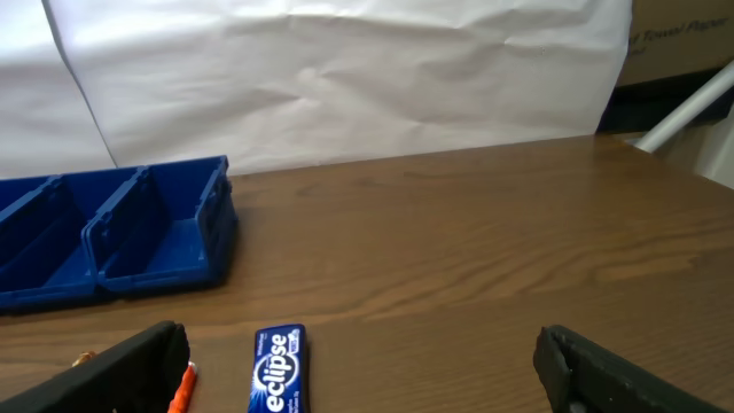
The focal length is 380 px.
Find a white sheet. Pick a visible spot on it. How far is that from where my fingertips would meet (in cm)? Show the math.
Where the fingertips would meet: pixel (366, 325), depth ~ 9.9 cm
White sheet: pixel (343, 79), depth ~ 55.2 cm
Forward = object depth - fingertip depth = 55.2 - 9.9 = 45.3 cm
Right of the fingertips ~ -3.2 cm
Down from the fingertips ~ -22.2 cm
Straight-line distance = sqrt(forward**2 + right**2 + down**2) = sqrt(45.3**2 + (-3.2)**2 + (-22.2)**2) = 50.5 cm
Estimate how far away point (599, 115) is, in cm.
64.6
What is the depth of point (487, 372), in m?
0.274
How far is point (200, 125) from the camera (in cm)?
55.5
